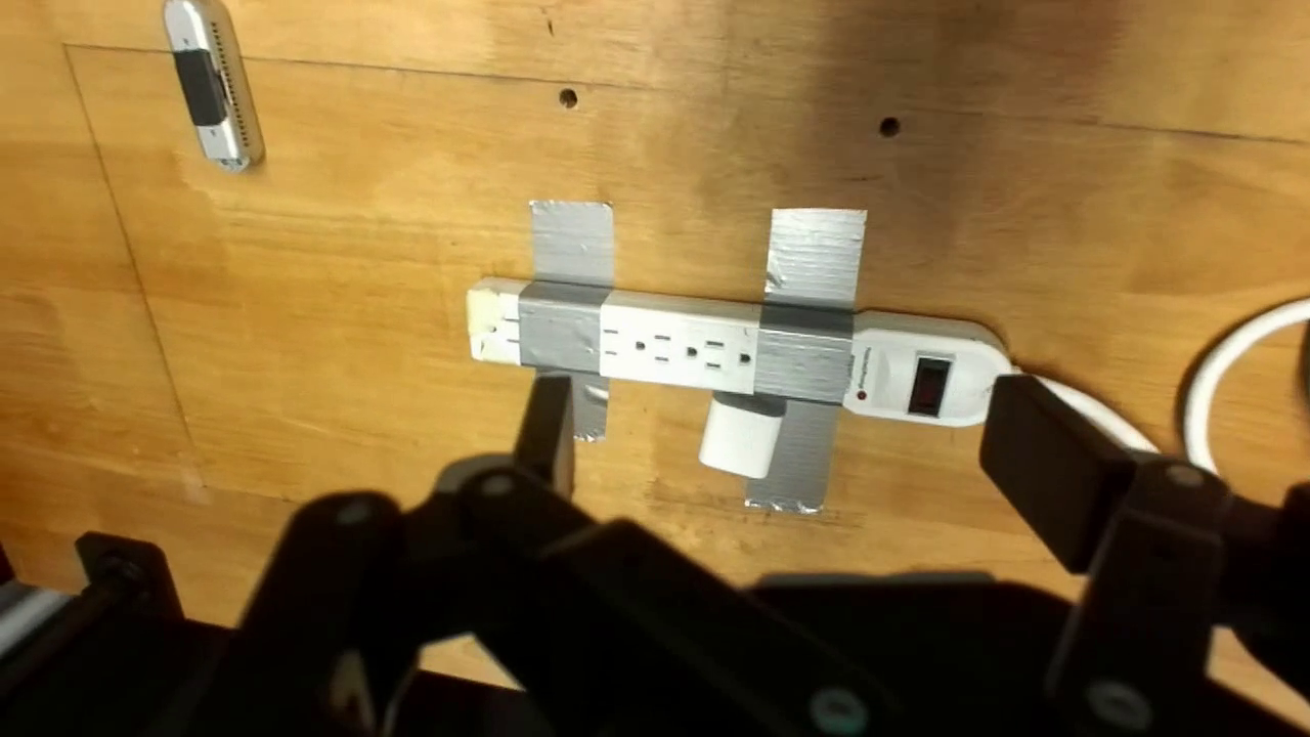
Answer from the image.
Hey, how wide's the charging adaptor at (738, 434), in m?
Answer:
It's about 0.040 metres across.
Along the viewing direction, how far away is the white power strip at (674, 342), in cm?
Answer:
40.1 centimetres or so.
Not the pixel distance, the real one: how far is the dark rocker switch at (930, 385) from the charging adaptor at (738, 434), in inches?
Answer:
Roughly 4.2 inches.
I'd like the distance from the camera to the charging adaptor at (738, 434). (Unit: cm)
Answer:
41.9 centimetres, roughly.
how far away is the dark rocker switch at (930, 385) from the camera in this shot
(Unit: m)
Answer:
Around 0.374 metres.
